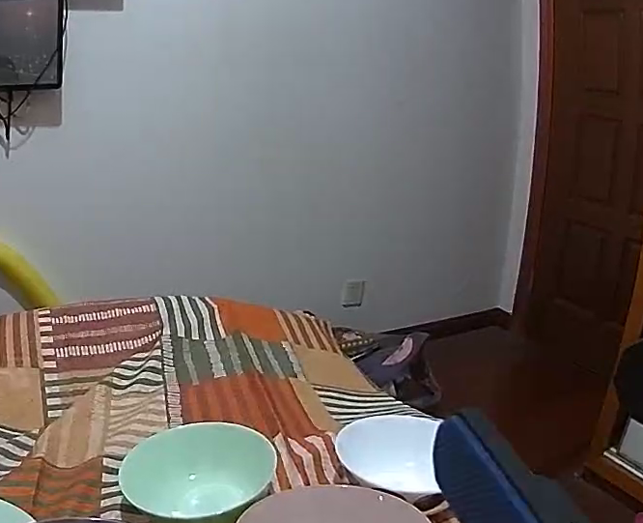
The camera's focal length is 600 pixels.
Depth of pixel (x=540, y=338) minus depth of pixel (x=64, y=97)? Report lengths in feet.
3.3
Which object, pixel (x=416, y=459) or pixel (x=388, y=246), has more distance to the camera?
pixel (x=388, y=246)
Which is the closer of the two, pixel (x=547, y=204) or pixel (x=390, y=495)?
pixel (x=390, y=495)
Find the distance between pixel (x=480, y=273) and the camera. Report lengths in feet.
8.3
